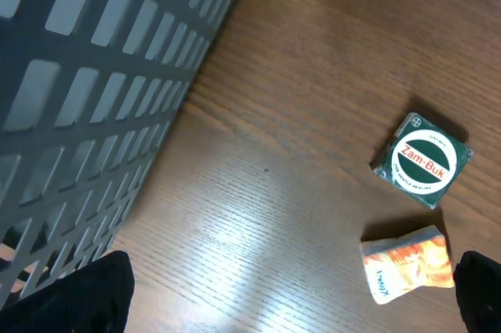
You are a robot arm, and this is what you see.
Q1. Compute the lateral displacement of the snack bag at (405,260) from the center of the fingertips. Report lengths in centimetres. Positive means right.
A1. +10.0

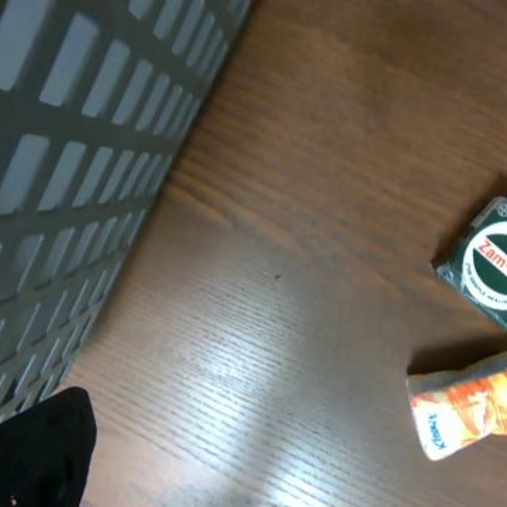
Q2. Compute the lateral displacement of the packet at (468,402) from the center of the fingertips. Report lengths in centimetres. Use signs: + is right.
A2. +10.1

